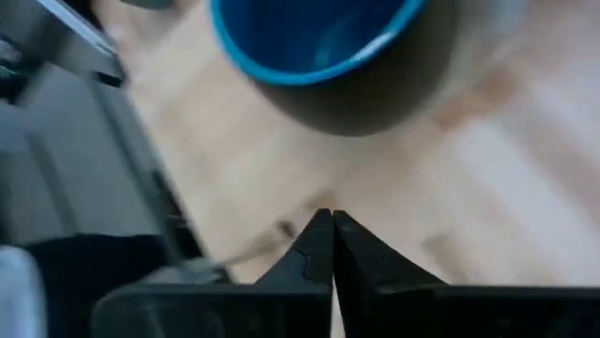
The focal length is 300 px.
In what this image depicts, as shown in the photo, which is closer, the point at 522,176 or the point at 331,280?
the point at 331,280

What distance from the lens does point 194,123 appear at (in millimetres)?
264

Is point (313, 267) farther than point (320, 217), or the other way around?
point (320, 217)

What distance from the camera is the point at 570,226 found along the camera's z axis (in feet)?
0.907

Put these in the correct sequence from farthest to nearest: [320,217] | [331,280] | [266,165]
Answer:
[266,165], [320,217], [331,280]

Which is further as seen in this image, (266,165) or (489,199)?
(489,199)

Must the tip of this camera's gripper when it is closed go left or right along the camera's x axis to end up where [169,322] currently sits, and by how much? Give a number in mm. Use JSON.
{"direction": "left", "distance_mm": 26}

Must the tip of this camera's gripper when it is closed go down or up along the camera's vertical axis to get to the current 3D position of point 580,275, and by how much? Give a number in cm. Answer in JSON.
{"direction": "down", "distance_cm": 7.5}

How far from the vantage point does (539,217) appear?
286 mm

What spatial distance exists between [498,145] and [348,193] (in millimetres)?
161

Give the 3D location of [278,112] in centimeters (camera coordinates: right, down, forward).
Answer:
(-1.9, -4.5, 23.3)

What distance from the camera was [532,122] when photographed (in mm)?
290

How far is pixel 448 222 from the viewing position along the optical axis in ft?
1.039

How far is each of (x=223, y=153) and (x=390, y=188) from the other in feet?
0.620

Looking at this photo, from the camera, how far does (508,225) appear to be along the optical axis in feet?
0.968

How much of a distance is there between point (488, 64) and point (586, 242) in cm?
18.7

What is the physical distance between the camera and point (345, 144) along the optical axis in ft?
0.695

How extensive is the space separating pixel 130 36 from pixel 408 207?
51.8 cm

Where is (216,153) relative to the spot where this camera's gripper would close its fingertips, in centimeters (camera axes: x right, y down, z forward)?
(-8.4, -3.3, 14.5)

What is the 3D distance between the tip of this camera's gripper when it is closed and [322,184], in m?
0.109

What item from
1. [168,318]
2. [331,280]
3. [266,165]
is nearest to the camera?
[168,318]

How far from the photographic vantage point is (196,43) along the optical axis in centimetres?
26.5

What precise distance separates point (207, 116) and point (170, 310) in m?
0.242

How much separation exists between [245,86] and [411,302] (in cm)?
22.8

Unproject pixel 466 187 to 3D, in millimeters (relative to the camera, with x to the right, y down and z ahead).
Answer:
(166, 17, 311)

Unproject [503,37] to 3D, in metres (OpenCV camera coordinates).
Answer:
(0.198, -0.132, 0.299)

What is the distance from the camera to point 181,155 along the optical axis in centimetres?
26.9
